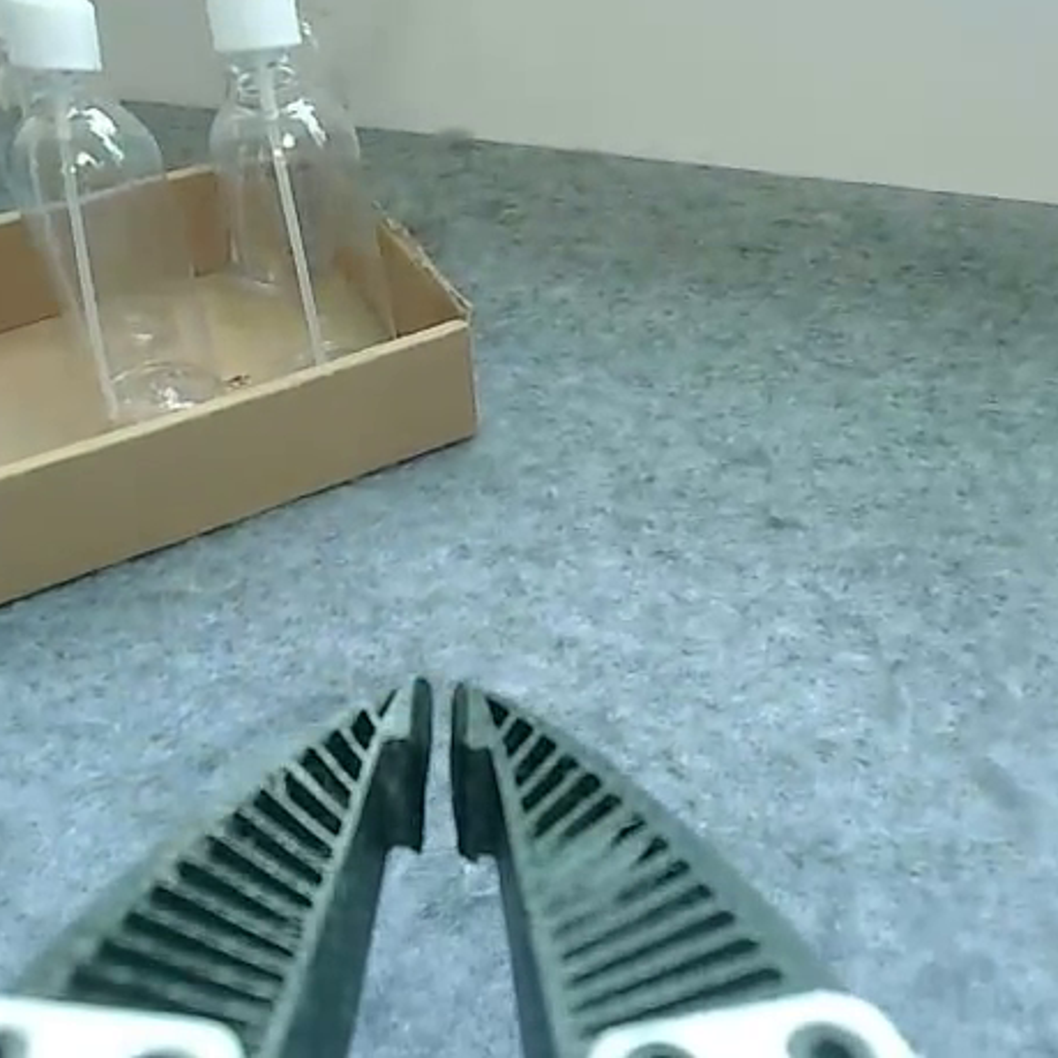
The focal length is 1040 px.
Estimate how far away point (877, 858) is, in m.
0.21
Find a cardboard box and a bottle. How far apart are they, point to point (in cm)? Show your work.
Cardboard box: pixel (8, 475), depth ≈ 25.3 cm
Bottle: pixel (91, 183), depth ≈ 28.4 cm
Gap across the image ≈ 8.1 cm
Depth gap = 28.4 - 25.3 = 3.1 cm
Straight-line distance = sqrt(gap across the image^2 + depth gap^2) = sqrt(8.1^2 + 3.1^2) = 8.7 cm
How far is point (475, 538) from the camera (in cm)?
28.6
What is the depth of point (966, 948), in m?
0.20
